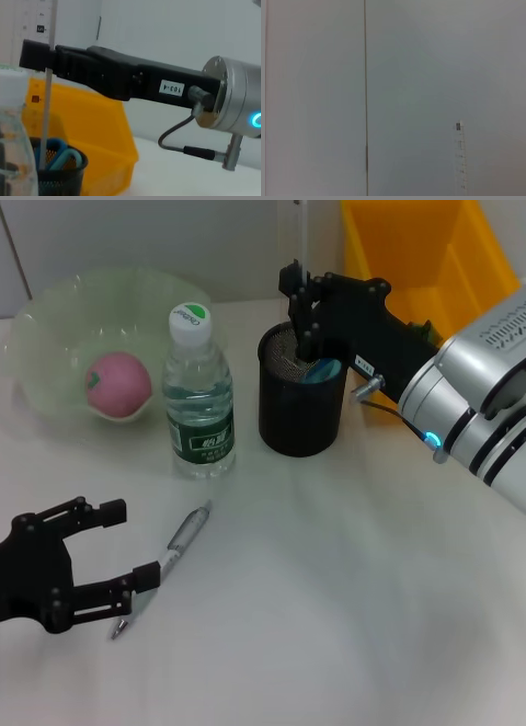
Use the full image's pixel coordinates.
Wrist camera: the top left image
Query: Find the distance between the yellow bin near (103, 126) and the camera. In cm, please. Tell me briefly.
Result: It's about 56 cm away.
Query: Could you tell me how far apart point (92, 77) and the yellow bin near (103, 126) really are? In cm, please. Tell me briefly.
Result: I get 18 cm.
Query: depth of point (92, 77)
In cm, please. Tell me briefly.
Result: About 40 cm.
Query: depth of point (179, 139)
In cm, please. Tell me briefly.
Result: Roughly 90 cm.
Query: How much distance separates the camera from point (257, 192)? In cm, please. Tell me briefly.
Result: 72 cm, roughly.
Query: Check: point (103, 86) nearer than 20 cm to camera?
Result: no
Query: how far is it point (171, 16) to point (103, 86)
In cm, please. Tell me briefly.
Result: Best guess: 51 cm.
